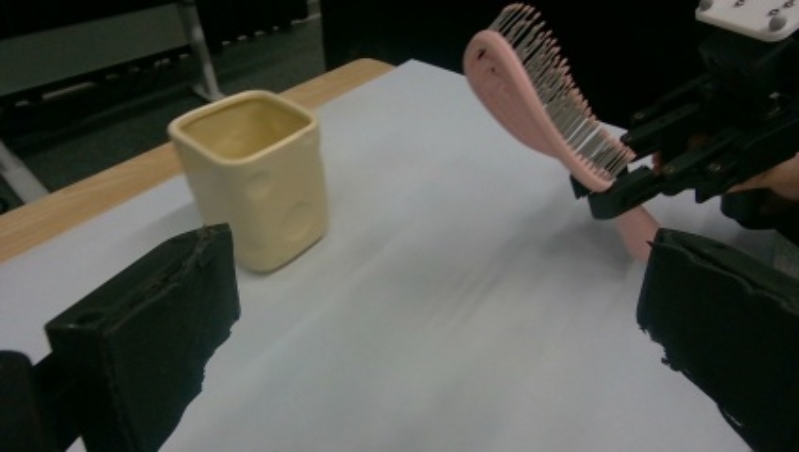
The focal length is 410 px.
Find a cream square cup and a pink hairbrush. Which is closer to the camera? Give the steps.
Cream square cup: pixel (245, 140), depth ≈ 33.0 cm
Pink hairbrush: pixel (524, 89), depth ≈ 19.8 cm
Depths: 19.8 < 33.0
Answer: pink hairbrush
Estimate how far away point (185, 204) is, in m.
0.382
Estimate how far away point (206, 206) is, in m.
0.301
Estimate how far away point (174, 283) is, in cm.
6.8
